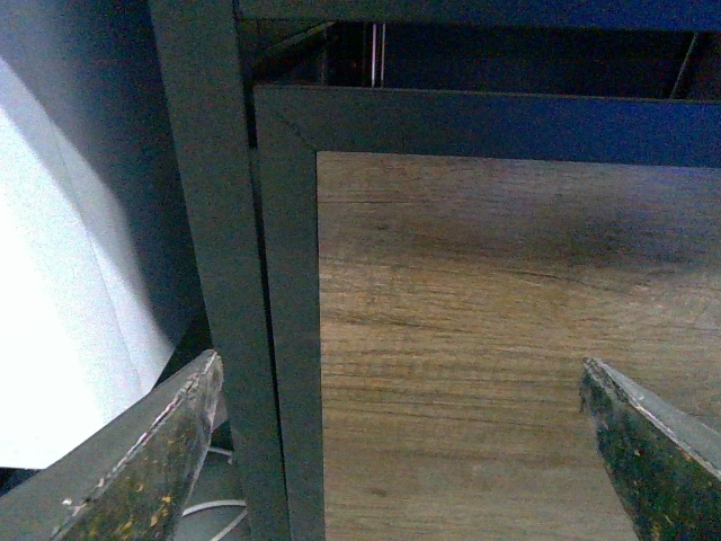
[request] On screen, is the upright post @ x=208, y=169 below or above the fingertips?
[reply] above
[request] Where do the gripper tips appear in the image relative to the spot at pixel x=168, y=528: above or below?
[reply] above
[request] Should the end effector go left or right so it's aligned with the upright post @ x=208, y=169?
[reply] left
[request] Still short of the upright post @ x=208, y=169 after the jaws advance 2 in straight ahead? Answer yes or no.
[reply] yes
